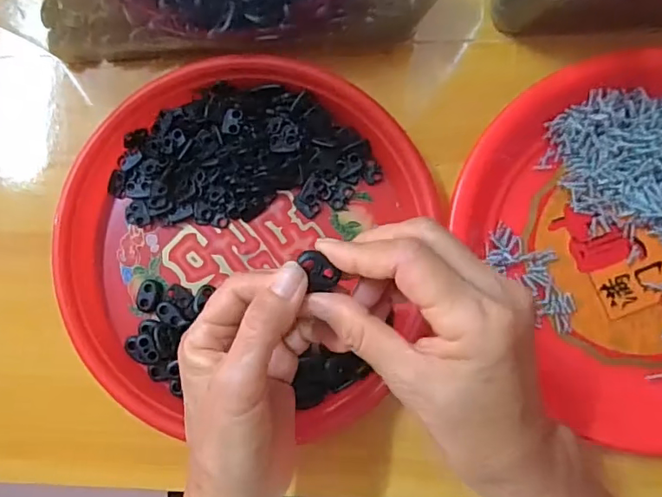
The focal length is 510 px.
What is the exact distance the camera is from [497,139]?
33.5cm

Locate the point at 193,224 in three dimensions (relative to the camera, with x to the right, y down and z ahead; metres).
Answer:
(-0.094, -0.016, 0.339)

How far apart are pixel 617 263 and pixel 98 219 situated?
0.34 meters

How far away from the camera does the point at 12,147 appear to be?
370 mm

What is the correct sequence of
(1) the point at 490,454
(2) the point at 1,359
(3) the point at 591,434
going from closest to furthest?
1. (1) the point at 490,454
2. (3) the point at 591,434
3. (2) the point at 1,359

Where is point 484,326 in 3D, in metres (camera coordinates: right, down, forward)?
(0.058, 0.030, 0.209)

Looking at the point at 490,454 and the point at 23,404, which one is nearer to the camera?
the point at 490,454

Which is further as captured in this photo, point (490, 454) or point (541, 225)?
point (541, 225)

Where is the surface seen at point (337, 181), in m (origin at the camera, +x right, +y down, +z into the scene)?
(0.003, -0.043, 0.342)

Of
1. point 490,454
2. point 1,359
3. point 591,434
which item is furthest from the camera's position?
point 1,359

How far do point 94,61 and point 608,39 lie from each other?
336 millimetres

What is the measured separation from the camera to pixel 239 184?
33.2cm

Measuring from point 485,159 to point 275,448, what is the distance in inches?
8.39

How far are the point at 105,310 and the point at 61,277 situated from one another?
3.7 centimetres

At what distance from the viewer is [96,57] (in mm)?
349

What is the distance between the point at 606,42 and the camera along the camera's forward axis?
350mm

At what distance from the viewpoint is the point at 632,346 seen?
1.144 ft

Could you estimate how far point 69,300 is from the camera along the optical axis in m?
0.31

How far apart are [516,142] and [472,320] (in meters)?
0.17

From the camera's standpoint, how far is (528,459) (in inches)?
8.97

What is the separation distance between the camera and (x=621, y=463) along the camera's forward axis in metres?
0.34

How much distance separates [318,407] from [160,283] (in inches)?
5.17

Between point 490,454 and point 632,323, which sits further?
point 632,323
